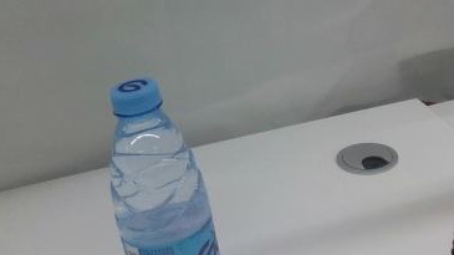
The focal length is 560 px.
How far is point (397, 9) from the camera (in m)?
0.67
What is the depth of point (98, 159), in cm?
65.3
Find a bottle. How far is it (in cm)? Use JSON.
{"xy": [158, 190], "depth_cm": 37.3}
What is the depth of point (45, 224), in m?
0.55
